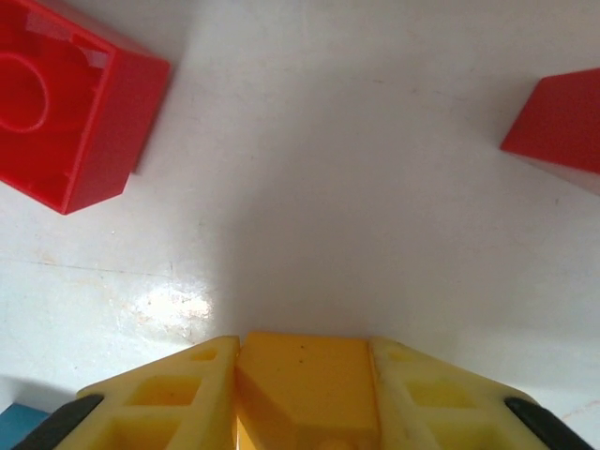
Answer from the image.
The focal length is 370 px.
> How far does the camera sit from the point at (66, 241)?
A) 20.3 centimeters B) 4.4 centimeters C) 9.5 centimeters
C
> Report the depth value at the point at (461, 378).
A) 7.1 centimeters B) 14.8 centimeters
A
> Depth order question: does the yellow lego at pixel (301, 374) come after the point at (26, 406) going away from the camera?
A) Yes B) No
B
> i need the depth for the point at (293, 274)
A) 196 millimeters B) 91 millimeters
B
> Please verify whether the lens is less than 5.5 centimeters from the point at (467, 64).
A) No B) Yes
A
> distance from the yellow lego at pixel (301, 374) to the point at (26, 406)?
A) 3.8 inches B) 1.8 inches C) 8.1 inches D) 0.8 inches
A
